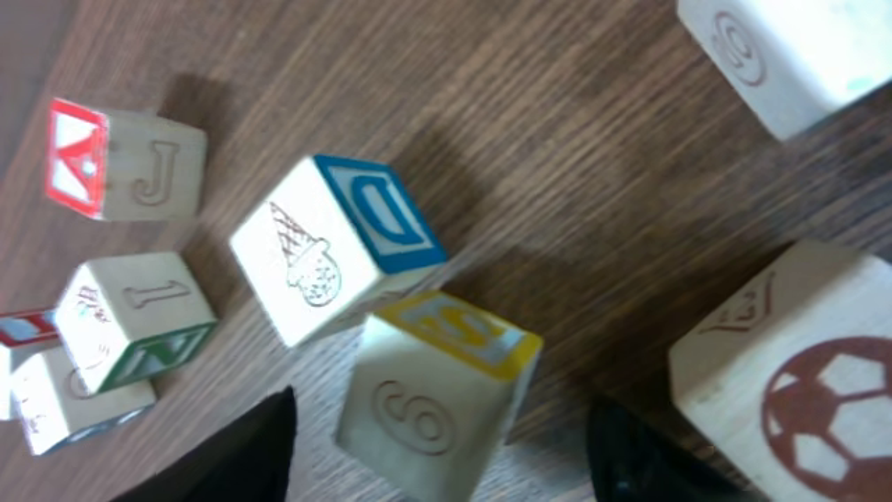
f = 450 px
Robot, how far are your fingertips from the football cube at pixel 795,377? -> 0.062 m
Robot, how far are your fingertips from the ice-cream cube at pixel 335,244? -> 0.042 m
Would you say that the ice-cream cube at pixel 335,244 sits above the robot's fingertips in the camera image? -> yes
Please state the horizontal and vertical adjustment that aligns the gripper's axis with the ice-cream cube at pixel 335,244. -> 0.021 m left and 0.035 m up
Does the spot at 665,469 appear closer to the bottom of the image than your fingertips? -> yes
